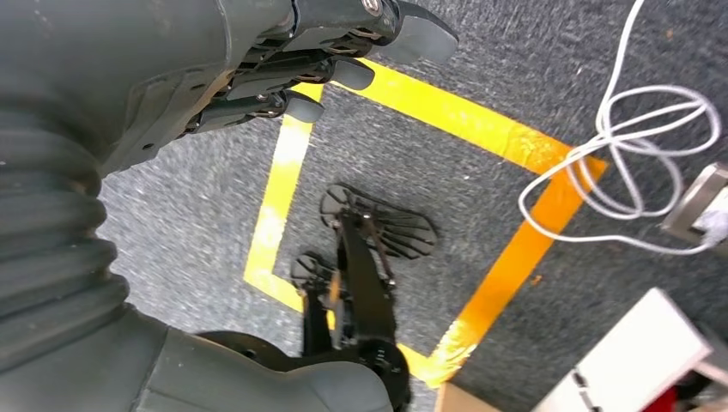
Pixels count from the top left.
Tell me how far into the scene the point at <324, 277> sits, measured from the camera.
~0.50 m
